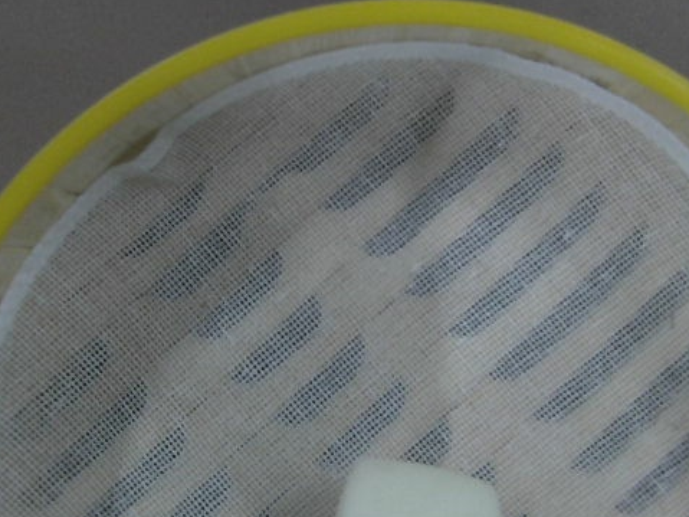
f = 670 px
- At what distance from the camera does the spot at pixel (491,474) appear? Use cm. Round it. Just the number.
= 18
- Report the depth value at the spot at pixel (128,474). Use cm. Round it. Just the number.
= 18
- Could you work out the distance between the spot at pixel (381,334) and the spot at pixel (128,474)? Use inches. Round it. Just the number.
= 3
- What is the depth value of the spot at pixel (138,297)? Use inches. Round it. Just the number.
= 7
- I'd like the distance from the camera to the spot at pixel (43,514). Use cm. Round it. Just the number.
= 17
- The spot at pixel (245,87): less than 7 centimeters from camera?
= nope
